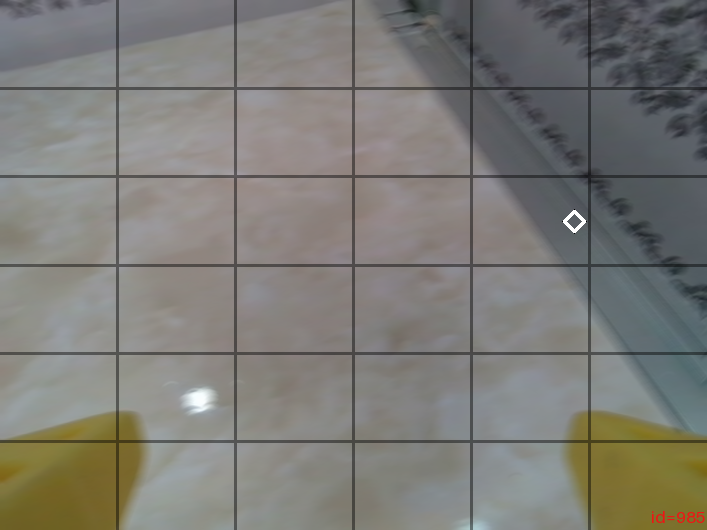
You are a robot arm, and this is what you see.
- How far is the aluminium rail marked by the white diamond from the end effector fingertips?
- 0.271 metres
